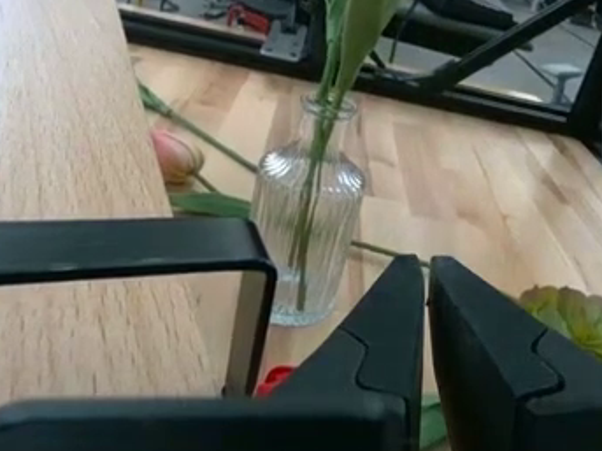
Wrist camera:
**Sighting down the gripper, is the vase within 0.04 metres of that line? Return a boolean.**
false

**Measured only along the gripper's pointing direction, how far away from the fingertips is the vase? Answer in meters. Just the number.**
0.203

